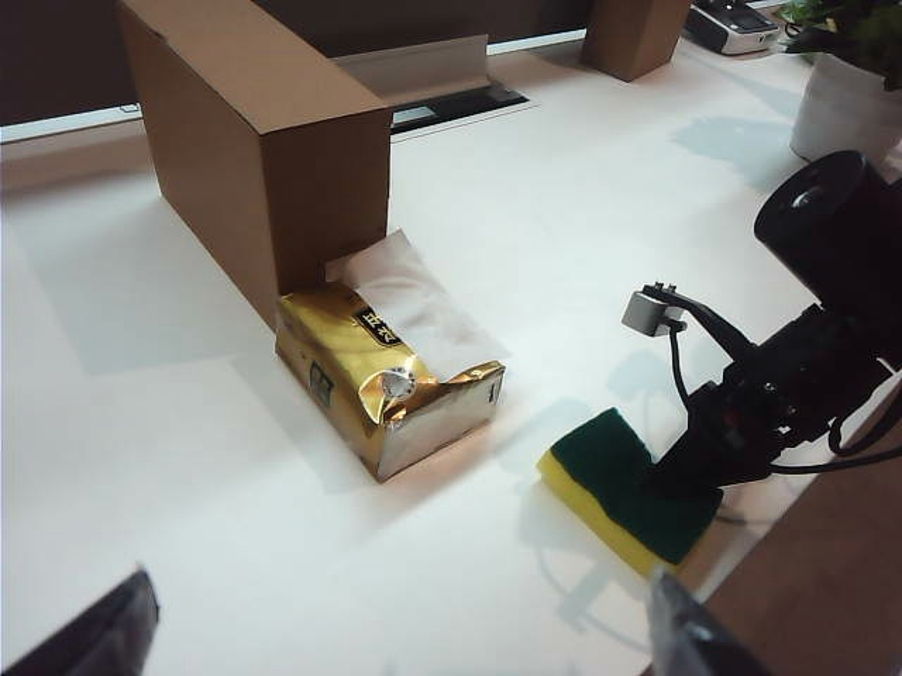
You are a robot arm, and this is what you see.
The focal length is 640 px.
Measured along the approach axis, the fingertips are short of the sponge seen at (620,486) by 0.24 m.
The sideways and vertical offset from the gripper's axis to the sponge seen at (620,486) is 0.11 m to the right and 0.20 m down.
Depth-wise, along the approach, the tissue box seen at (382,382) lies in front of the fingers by 0.26 m.
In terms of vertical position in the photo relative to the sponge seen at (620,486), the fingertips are further down.
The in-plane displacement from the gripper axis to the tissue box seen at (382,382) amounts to 0.04 m to the left and 0.13 m down.
